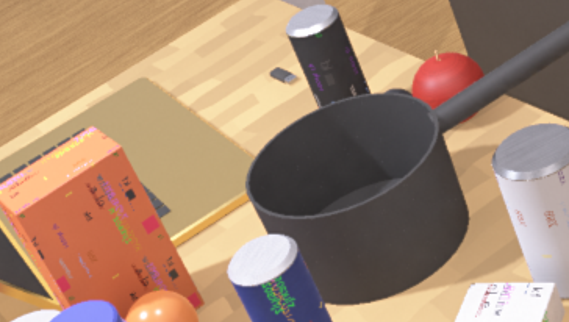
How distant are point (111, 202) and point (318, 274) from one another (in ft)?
0.58

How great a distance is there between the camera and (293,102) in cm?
135.9

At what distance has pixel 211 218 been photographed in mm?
1218

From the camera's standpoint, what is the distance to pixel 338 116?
1.13m

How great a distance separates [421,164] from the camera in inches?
39.32

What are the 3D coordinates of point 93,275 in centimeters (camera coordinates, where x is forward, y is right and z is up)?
(105.7, -15.6, -9.4)

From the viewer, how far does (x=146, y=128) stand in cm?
140.8

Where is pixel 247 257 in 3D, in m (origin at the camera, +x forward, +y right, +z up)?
(0.913, -0.026, -0.068)

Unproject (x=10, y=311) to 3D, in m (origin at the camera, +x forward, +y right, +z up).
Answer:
(1.231, -0.260, -0.143)

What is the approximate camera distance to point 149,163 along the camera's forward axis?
4.402 ft

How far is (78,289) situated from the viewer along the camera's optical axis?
105.5cm

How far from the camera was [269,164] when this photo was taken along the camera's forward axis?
1114mm

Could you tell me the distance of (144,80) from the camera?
1511 millimetres
